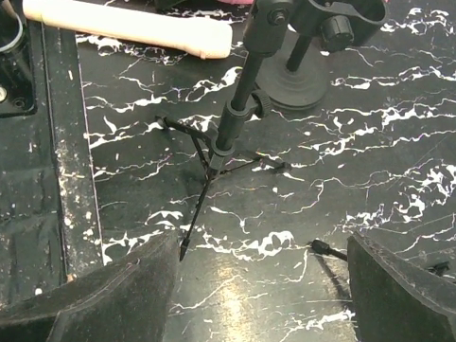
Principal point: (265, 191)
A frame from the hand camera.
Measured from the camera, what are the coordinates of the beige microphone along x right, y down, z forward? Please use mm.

(-72, -182, 439)

